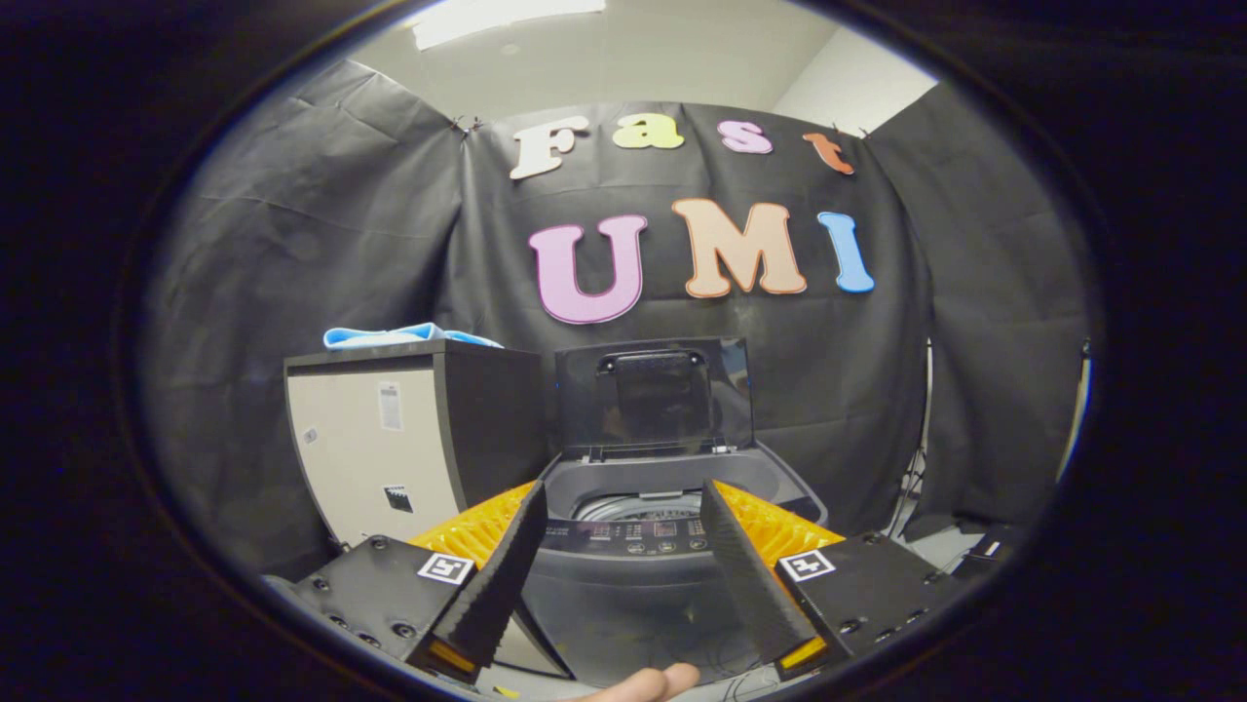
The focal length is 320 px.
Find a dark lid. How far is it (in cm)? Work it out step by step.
Location: (651, 393)
Endpoints: (559, 402), (749, 392)
Size in pixels = √((749 − 559)² + (402 − 392)²) = 190 px
Real size ≈ 35.3 cm
Distance from the camera = focal length × real size ÷ size in pixels = 320 × 35.3 ÷ 190 = 59.5 cm
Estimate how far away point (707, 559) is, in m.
0.252
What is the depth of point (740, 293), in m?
0.761
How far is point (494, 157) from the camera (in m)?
0.806
